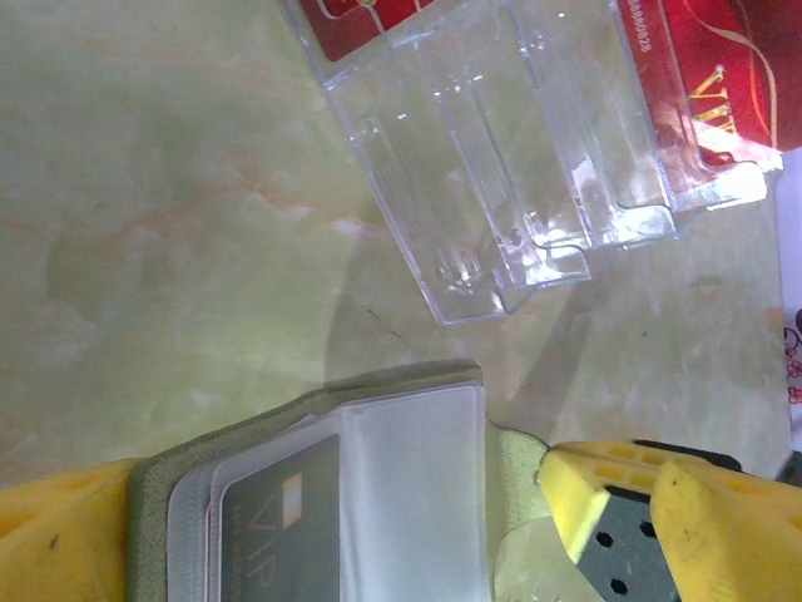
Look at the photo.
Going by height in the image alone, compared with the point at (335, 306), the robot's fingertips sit lower.
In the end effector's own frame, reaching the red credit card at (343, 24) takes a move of 2.2 centimetres left, 7.3 centimetres up and 11.3 centimetres forward.
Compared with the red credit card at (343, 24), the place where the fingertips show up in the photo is lower.
